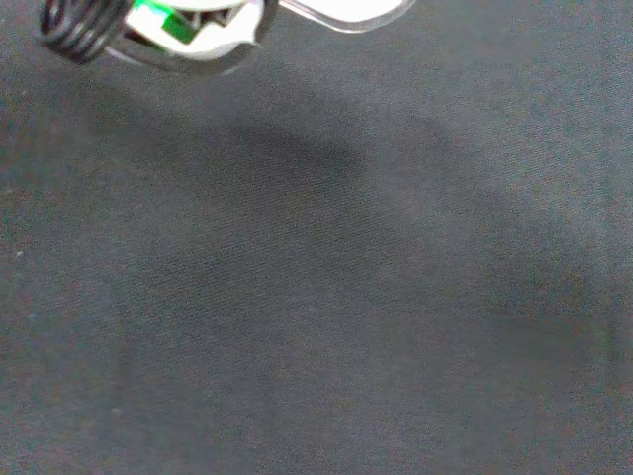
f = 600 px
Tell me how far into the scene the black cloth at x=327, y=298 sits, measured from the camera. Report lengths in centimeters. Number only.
15.0
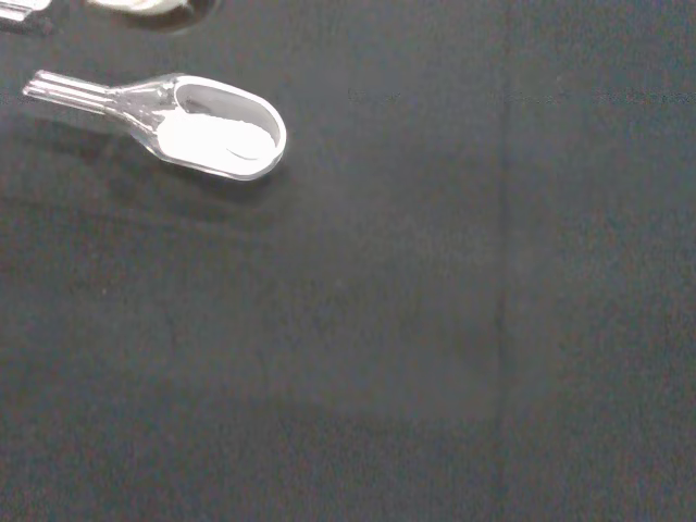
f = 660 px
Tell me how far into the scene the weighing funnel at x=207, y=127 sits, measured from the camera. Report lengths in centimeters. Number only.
27.3
